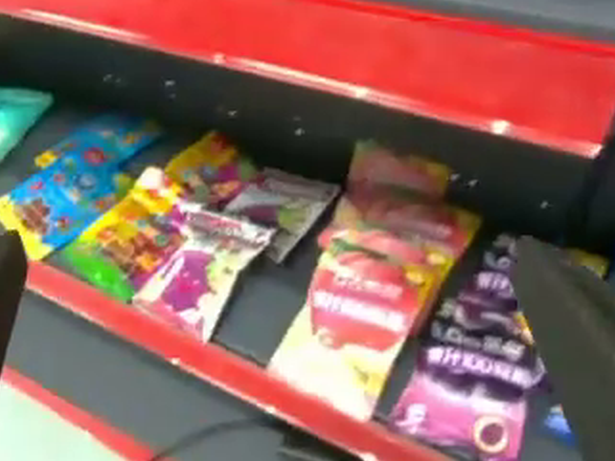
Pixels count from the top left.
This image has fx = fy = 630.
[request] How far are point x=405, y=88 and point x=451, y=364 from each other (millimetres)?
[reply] About 363 mm, straight-line.
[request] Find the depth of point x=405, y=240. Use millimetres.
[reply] 669 mm.
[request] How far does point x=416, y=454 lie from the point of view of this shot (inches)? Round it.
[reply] Roughly 21 in from the viewpoint.
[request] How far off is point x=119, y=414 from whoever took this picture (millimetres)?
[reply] It's roughly 987 mm from the lens.
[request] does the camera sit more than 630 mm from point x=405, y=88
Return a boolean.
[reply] False
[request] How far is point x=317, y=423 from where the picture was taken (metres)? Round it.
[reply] 0.59 m or so.
